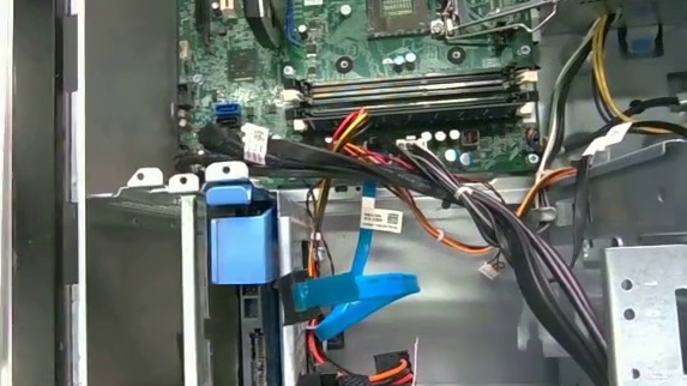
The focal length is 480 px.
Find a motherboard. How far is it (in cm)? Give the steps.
Pixel: (312, 23)
Edge pixels: (179, 47), (535, 47)
Size in the image = 535 - 179 = 356 px
Physical size ≈ 24.2 cm
Depth = focal length * physical size / size in the image = 480 * 24.2 / 356 = 32.6 cm
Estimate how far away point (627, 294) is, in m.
0.161
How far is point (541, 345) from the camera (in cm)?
26.0
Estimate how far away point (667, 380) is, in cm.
15.8
